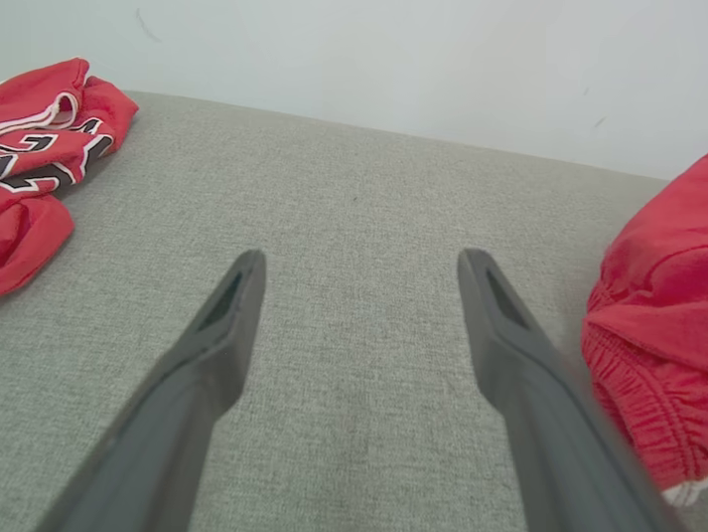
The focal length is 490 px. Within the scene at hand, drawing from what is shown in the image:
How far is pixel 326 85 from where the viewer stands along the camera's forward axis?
0.561 metres

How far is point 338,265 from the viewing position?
0.239 meters

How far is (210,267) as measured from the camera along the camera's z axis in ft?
0.740

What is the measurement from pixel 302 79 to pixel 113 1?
22.7cm

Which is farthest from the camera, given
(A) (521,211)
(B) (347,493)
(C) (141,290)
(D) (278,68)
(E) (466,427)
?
(D) (278,68)

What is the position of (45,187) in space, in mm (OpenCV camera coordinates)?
(-157, -40, 238)

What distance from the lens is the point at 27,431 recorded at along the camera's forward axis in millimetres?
158

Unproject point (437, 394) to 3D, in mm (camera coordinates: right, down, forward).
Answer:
(33, 50, 190)

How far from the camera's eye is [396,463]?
0.168m

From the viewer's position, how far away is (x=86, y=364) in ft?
0.585

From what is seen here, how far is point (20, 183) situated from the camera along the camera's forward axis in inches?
9.01

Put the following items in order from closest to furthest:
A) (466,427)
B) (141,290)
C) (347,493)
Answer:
1. (347,493)
2. (466,427)
3. (141,290)

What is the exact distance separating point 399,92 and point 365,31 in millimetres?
80

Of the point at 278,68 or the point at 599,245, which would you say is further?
the point at 278,68

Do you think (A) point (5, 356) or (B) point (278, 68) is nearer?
(A) point (5, 356)

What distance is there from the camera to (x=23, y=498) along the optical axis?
0.143 m

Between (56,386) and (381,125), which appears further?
(381,125)

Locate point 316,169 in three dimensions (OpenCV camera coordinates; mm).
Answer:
(-25, -65, 318)

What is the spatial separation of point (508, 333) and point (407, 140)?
13.65 inches

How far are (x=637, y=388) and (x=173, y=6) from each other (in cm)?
57.2

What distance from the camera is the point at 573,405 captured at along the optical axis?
67 millimetres

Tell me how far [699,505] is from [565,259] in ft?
0.448

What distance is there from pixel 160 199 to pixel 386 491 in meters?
0.195
